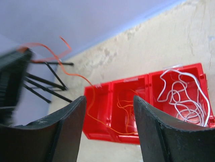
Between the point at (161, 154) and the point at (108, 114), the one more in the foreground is the point at (161, 154).
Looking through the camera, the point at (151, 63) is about 18 inches away.
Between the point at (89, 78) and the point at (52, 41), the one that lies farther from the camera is the point at (52, 41).
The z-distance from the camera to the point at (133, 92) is 17 inches.
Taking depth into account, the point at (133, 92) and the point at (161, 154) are 15 inches apart.
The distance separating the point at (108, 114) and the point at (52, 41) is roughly 22 inches.
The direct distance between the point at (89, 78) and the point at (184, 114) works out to 16 inches.
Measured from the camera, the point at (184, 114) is 13 inches away.
